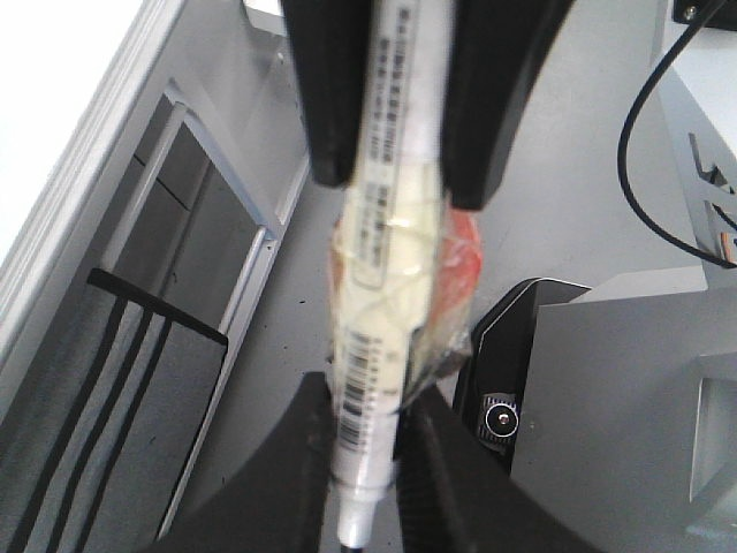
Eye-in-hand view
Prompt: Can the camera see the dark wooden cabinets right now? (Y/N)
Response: N

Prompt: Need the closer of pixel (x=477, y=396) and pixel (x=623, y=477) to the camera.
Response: pixel (x=623, y=477)

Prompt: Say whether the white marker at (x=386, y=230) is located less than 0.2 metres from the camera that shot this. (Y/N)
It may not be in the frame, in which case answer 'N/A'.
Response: Y

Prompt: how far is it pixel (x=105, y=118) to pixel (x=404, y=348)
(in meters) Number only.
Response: 0.257

